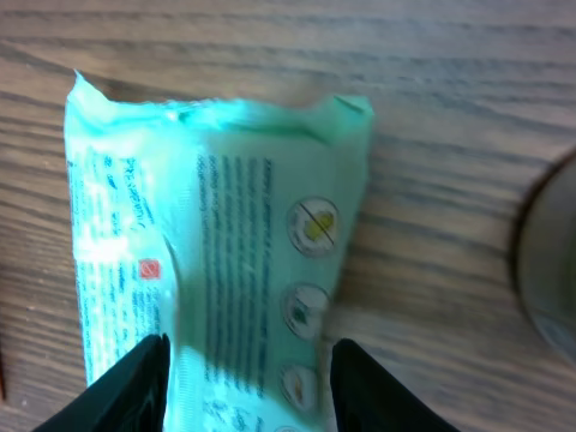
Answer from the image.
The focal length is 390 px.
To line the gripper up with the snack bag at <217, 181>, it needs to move 8 mm to the left.
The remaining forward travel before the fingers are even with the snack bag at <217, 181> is 15 mm.
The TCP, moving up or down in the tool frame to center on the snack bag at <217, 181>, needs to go 40 mm up.
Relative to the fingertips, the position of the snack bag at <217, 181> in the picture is higher.
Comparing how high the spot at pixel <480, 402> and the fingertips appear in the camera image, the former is lower.
